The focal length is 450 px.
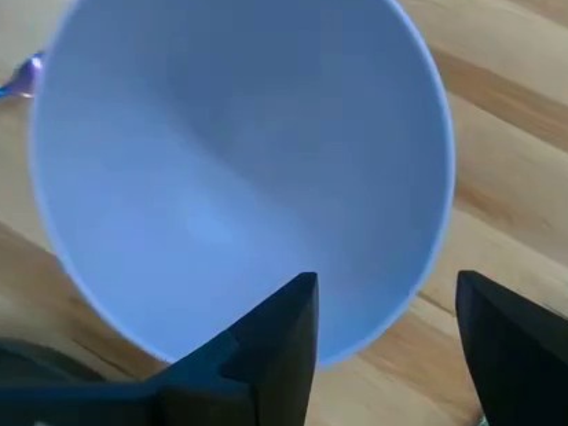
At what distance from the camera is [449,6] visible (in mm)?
181

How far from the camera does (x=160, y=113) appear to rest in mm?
202

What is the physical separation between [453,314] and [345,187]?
7.9 centimetres

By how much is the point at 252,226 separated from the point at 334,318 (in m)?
0.071

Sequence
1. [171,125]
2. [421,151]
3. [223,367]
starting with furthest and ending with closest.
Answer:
[171,125]
[421,151]
[223,367]

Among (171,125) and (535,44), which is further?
(171,125)

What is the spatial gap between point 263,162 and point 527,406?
0.540ft

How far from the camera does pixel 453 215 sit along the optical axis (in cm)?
19.4

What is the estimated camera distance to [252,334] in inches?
2.86

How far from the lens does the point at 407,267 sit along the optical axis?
0.465 feet

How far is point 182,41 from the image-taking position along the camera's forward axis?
17.7cm

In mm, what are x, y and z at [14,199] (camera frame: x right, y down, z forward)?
(-152, -7, 277)

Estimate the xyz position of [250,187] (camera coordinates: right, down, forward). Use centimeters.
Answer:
(-1.5, -1.2, 21.7)

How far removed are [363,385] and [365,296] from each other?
3.37 inches

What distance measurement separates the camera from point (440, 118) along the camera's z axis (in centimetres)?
12.5

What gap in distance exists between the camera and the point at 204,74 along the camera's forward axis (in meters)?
0.194

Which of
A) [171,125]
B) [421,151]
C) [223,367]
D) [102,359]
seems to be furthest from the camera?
[102,359]

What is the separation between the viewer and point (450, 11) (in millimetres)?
181

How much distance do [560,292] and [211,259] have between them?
0.519 ft

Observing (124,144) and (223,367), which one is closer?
(223,367)

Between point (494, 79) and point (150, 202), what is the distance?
158mm

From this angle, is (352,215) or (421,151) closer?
(421,151)

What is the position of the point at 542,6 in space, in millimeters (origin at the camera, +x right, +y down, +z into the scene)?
(106, -86, 169)
